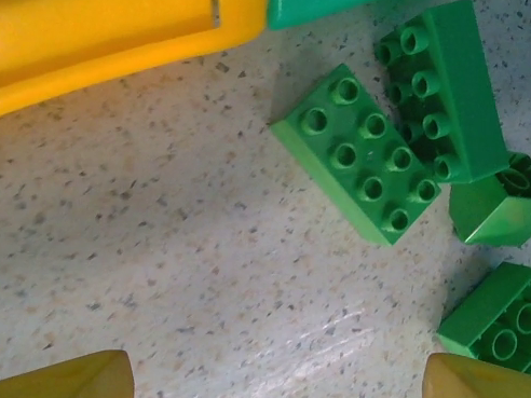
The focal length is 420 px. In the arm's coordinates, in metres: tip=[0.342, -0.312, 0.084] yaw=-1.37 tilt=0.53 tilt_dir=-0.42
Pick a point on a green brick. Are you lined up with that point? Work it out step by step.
Green brick: pixel (355, 155)
Where the gripper would land: (217, 301)
Error right in the image ≈ 0.046 m
Error up in the image ≈ 0.055 m
Image right, in the arm's axes = (cos(yaw), sin(yaw)) = (cos(-1.37), sin(-1.37)) = (0.199, -0.980)
Image up, in the arm's axes = (-sin(yaw), cos(yaw)) = (0.980, 0.199)
Move = error right × image right + error up × image up = 0.046 × (0.199, -0.980) + 0.055 × (0.980, 0.199) = (0.063, -0.034) m
New position = tip + move = (0.342, -0.312) + (0.063, -0.034) = (0.405, -0.346) m
Distance to move = √(0.063² + (-0.034)²) = 0.072 m
Lined up (within 0.02 m)? 0.072 ≥ 0.02, so no
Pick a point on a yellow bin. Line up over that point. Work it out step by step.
Yellow bin: pixel (23, 32)
Where the gripper would land: (217, 301)
Error right in the image ≈ -0.054 m
Error up in the image ≈ 0.079 m
Image right, in the arm's axes = (cos(yaw), sin(yaw)) = (cos(-1.37), sin(-1.37)) = (0.199, -0.980)
Image up, in the arm's axes = (-sin(yaw), cos(yaw)) = (0.980, 0.199)
Move = error right × image right + error up × image up = -0.054 × (0.199, -0.980) + 0.079 × (0.980, 0.199) = (0.067, 0.069) m
New position = tip + move = (0.342, -0.312) + (0.067, 0.069) = (0.409, -0.243) m
Distance to move = √(0.067² + 0.069²) = 0.096 m
Lined up before moving (within 0.02 m)? 0.096 ≥ 0.02, so no
